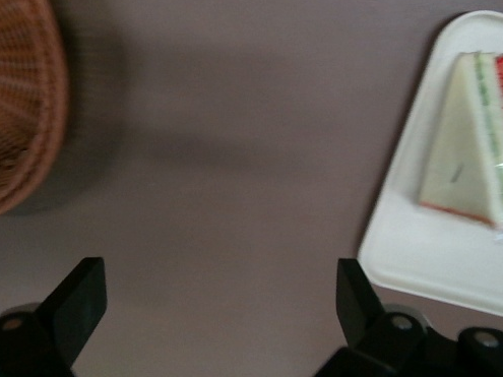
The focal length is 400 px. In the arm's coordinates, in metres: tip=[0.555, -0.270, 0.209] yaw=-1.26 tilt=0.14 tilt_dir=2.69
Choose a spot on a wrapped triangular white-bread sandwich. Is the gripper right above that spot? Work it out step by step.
Wrapped triangular white-bread sandwich: at (487, 144)
Going straight down, the gripper lands at: (260, 137)
Gap right in the image ≈ 0.159 m
Gap up in the image ≈ 0.017 m
Image right, in the arm's axes = (cos(yaw), sin(yaw)) = (cos(-1.26), sin(-1.26)) = (0.306, -0.952)
Image up, in the arm's axes = (-sin(yaw), cos(yaw)) = (0.952, 0.306)
Move = gap right × image right + gap up × image up = 0.159 × (0.306, -0.952) + 0.017 × (0.952, 0.306) = (0.065, -0.146) m
New position = tip + move = (0.555, -0.270) + (0.065, -0.146) = (0.620, -0.416) m
Length of the move = √(0.065² + (-0.146)²) = 0.160 m
Lined up (within 0.02 m)? 0.160 ≥ 0.02, so no
